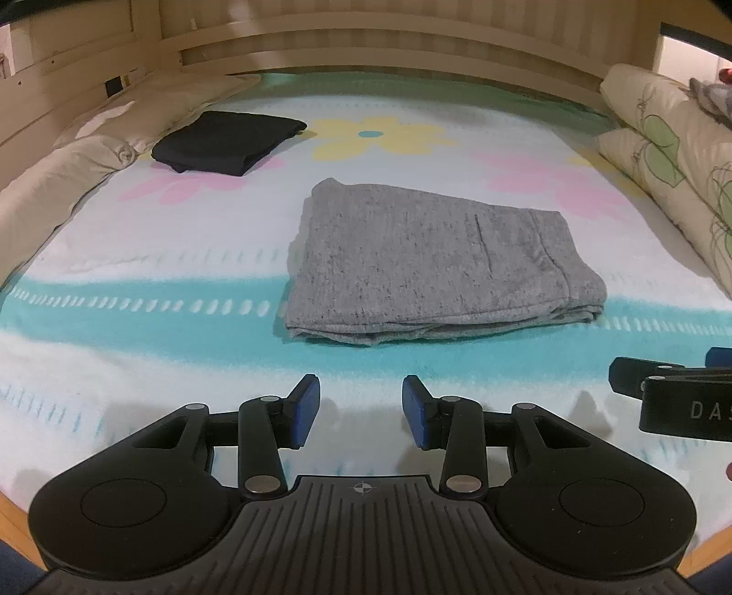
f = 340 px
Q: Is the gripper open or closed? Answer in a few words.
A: It is open.
Q: Distance from the surface at <87, 326> to the surface at <459, 70>?
A: Best guess: 124.0 cm.
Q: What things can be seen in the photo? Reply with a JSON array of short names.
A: ["folded grey cloth", "folded black cloth", "flowered bed cover", "cream cushions with leaf pattern", "plain beige cushions", "wooden bed frame", "black gripper with blue fingertips", "part of another black device at the right edge"]
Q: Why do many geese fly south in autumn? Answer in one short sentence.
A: They migrate to warmer places where food is easier to find in winter.
Q: How long would a straight line from the flowered bed blanket at <137, 348> to the folded black garment at <227, 142> be?
A: I get 42.7 cm.
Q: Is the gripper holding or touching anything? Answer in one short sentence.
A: No, the gripper doesn't appear to be holding or touching anything.
